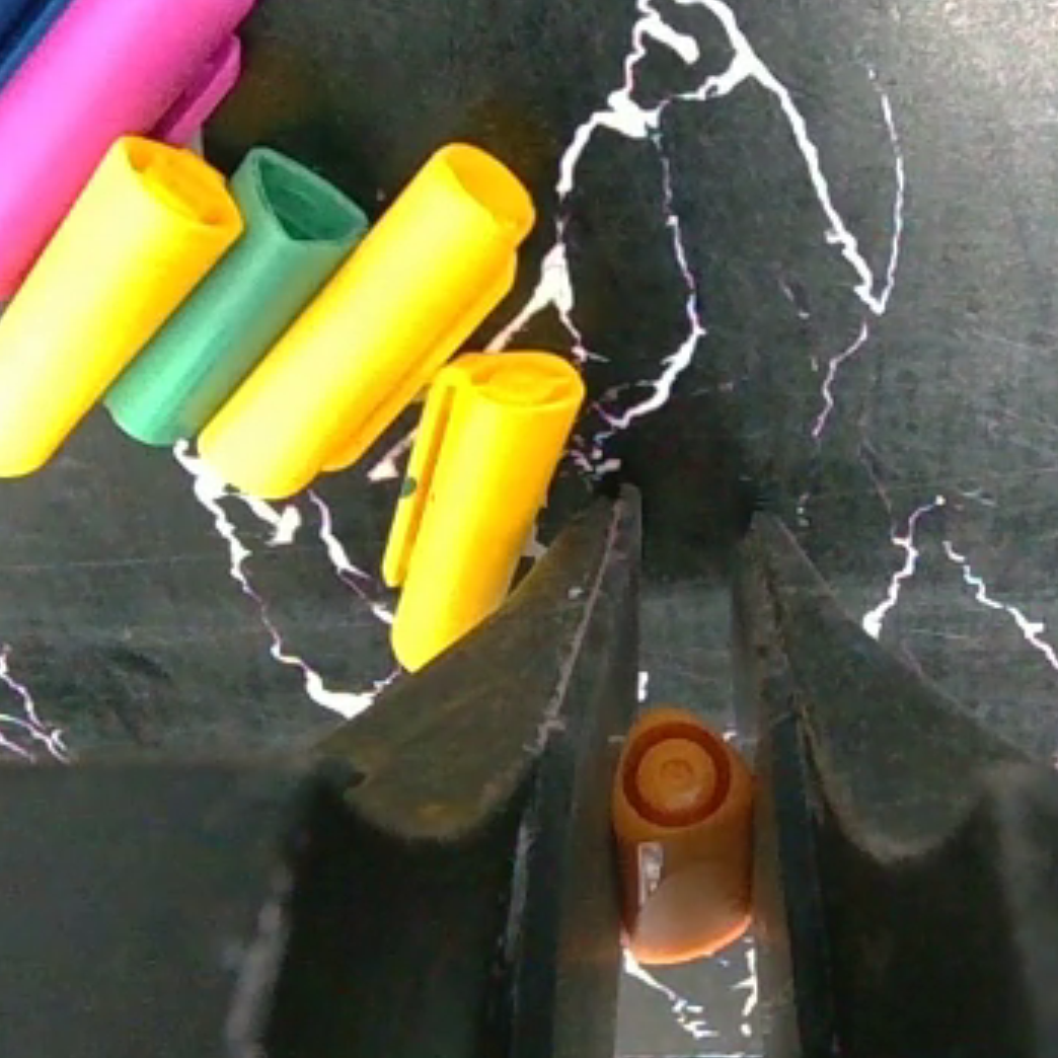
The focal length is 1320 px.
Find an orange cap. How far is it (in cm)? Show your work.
Position in the image: (685, 779)
Endpoints: (682, 712), (682, 959)
Size in pixels = 959 − 712 = 247 px
Actual size ≈ 2.2 cm
Distance from the camera = focal length × actual size ÷ size in pixels = 1320 × 2.2 ÷ 247 = 11.8 cm
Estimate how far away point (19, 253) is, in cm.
11.6
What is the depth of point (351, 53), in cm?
11.8
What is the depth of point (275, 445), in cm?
12.7
